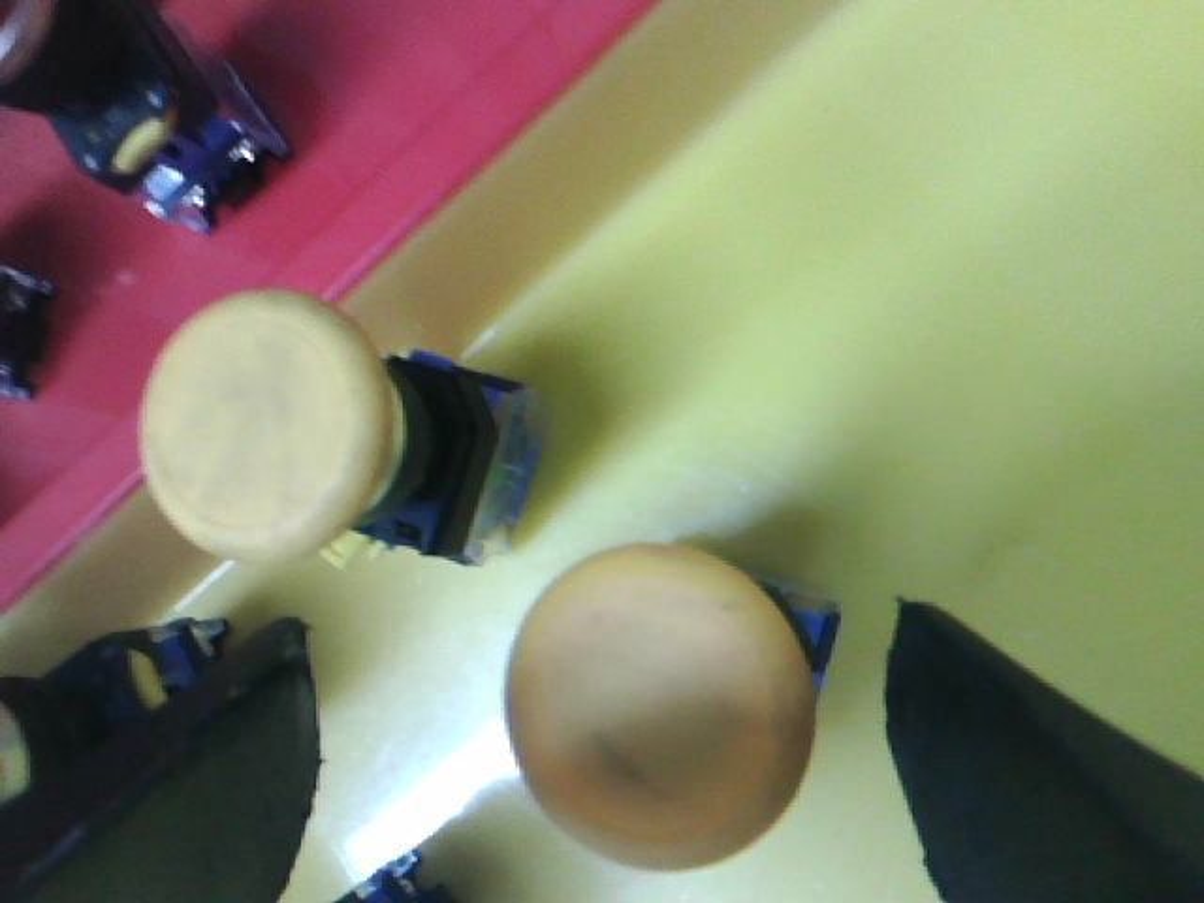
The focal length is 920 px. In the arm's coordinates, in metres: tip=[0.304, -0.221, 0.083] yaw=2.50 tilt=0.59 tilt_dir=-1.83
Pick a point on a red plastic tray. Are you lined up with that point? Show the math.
Red plastic tray: at (396, 95)
Going straight down, the gripper lands at: (619, 684)
Error right in the picture: about -0.066 m
Error up in the picture: about 0.127 m
Picture right, in the arm's axes = (cos(yaw), sin(yaw)) = (cos(2.50), sin(2.50)) = (-0.801, 0.598)
Picture up, in the arm's axes = (-sin(yaw), cos(yaw)) = (-0.598, -0.801)
Move = error right * picture right + error up * picture up = -0.066 * (-0.801, 0.598) + 0.127 * (-0.598, -0.801) = (-0.023, -0.141) m
Goal = tip + move = (0.304, -0.221) + (-0.023, -0.141) = (0.281, -0.362) m
Length of the move = sqrt((-0.023)^2 + (-0.141)^2) = 0.143 m
Lined up (within 0.02 m)? 0.143 >= 0.02, so no
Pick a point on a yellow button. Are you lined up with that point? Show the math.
Yellow button: at (273, 433)
Going straight down, the gripper lands at: (619, 684)
Error right in the picture: about -0.045 m
Error up in the picture: about 0.034 m
Picture right, in the arm's axes = (cos(yaw), sin(yaw)) = (cos(2.50), sin(2.50)) = (-0.801, 0.598)
Picture up, in the arm's axes = (-sin(yaw), cos(yaw)) = (-0.598, -0.801)
Move = error right * picture right + error up * picture up = -0.045 * (-0.801, 0.598) + 0.034 * (-0.598, -0.801) = (0.016, -0.054) m
Goal = tip + move = (0.304, -0.221) + (0.016, -0.054) = (0.320, -0.275) m
Length of the move = sqrt(0.016^2 + (-0.054)^2) = 0.056 m
Lined up (within 0.02 m)? 0.056 >= 0.02, so no
